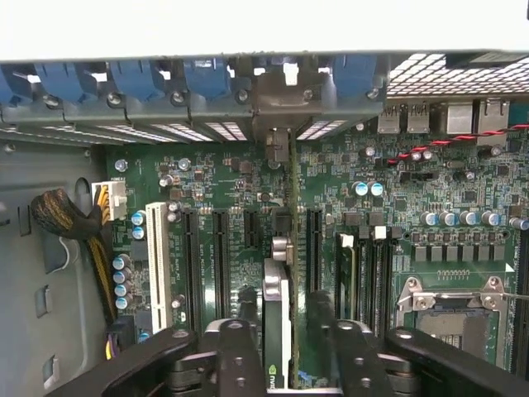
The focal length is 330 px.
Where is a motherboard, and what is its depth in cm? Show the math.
Location: (408, 240)
Endpoints: (119, 274), (520, 241)
Size in the image = sqrt((520 - 119)^2 + (274 - 241)^2) = 402 px
True size ≈ 26.7 cm
Distance = focal length * true size / size in the image = 330 * 26.7 / 402 = 21.9 cm
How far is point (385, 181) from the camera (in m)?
0.21
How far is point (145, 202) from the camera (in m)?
0.21
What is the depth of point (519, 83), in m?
0.15
